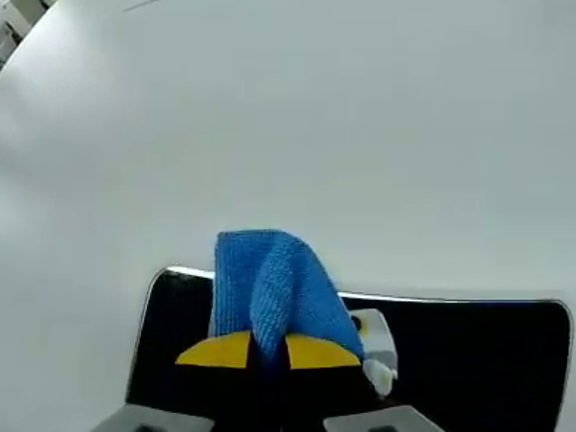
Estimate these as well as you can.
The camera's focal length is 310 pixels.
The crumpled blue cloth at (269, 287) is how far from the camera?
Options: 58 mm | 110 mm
110 mm
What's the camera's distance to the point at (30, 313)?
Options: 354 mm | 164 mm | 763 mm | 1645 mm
164 mm
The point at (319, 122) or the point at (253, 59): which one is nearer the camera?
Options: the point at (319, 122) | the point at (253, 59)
the point at (319, 122)
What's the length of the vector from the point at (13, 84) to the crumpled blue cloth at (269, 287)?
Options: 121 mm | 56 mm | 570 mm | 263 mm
570 mm
